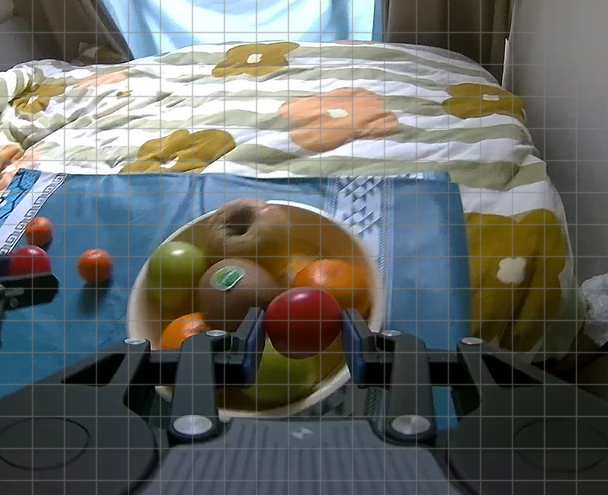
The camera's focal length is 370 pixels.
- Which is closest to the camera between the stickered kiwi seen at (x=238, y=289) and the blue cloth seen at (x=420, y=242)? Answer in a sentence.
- Out of the stickered kiwi seen at (x=238, y=289) and the blue cloth seen at (x=420, y=242), closest to the camera is the stickered kiwi.
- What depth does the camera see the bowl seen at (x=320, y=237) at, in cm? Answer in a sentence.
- The z-distance from the camera to the bowl seen at (x=320, y=237) is 33.4 cm.
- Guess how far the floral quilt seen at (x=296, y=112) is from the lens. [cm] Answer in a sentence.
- The floral quilt seen at (x=296, y=112) sits 87.4 cm from the camera.
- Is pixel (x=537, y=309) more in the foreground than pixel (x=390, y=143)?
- Yes.
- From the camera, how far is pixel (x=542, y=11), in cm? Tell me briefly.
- Pixel (x=542, y=11) is at a depth of 78.7 cm.
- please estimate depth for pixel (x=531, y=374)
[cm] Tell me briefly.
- The depth at pixel (x=531, y=374) is 7.1 cm.
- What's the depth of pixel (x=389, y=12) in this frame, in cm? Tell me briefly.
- The distance from the camera to pixel (x=389, y=12) is 118.2 cm.
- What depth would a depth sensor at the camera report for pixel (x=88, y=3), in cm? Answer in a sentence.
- Relative to the camera, pixel (x=88, y=3) sits at a depth of 123.5 cm.
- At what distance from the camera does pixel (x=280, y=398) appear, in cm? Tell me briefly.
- The camera's distance to pixel (x=280, y=398) comes out to 22.2 cm.
